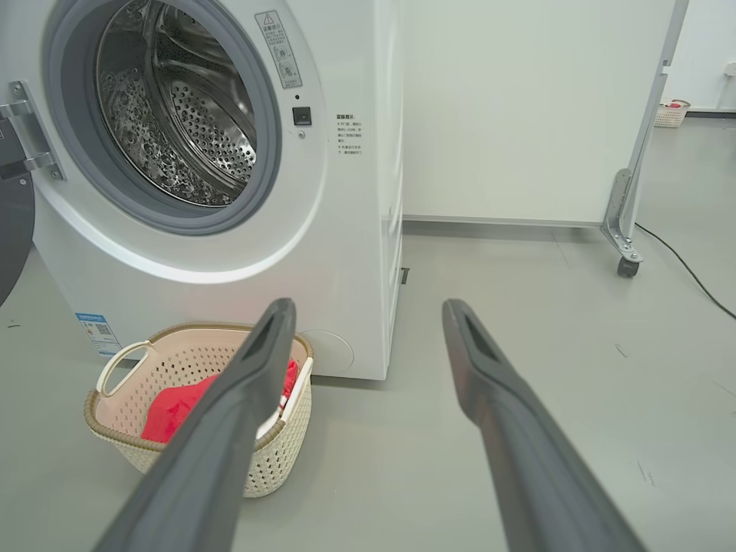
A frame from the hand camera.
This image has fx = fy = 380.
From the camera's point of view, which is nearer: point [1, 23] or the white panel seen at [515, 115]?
point [1, 23]
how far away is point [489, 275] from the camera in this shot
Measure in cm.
roughly 94.7 cm
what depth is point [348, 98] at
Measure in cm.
roughly 39.7 cm
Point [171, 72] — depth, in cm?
roughly 72.9 cm
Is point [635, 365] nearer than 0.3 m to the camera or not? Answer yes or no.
no
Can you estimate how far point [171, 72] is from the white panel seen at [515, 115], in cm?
roughly 77.3 cm
